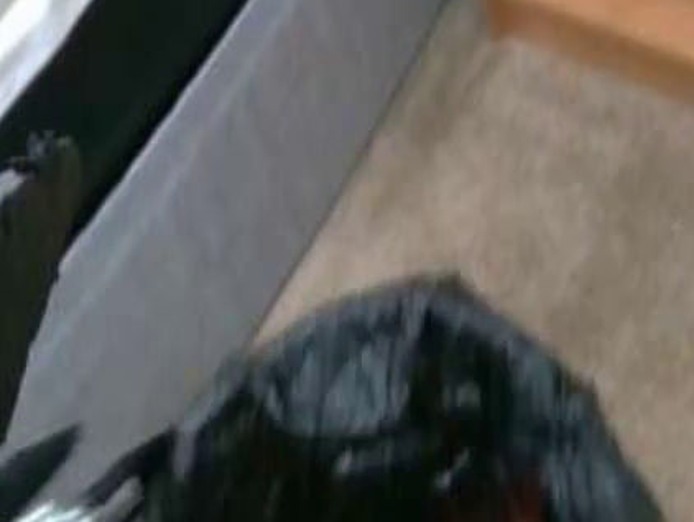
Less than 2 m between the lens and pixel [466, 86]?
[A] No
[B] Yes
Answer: B
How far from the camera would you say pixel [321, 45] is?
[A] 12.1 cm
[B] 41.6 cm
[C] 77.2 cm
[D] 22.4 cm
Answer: C
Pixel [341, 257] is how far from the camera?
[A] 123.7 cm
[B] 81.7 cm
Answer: B
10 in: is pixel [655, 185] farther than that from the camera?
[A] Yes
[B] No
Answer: A
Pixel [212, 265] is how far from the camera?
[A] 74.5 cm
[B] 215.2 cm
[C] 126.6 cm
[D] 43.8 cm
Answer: A
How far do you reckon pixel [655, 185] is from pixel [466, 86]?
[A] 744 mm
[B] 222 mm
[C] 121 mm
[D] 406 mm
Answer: B
